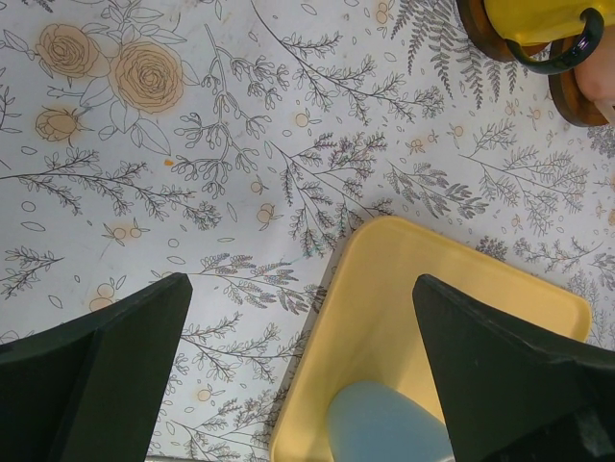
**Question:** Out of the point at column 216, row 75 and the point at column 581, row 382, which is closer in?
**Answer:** The point at column 581, row 382

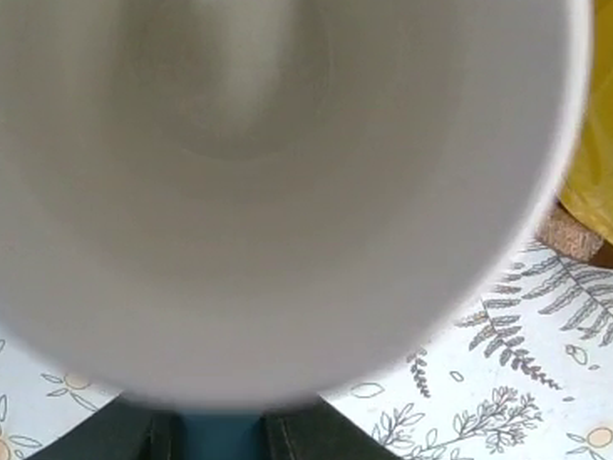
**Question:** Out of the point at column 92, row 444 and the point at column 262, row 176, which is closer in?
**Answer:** The point at column 92, row 444

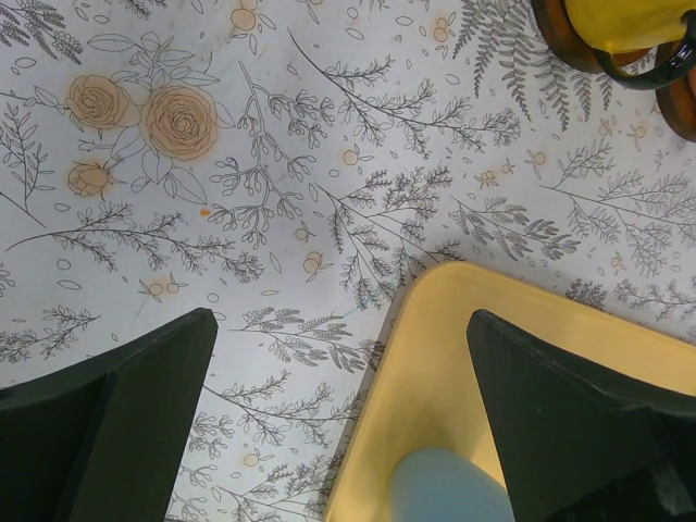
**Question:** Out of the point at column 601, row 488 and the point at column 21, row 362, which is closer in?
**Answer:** The point at column 601, row 488

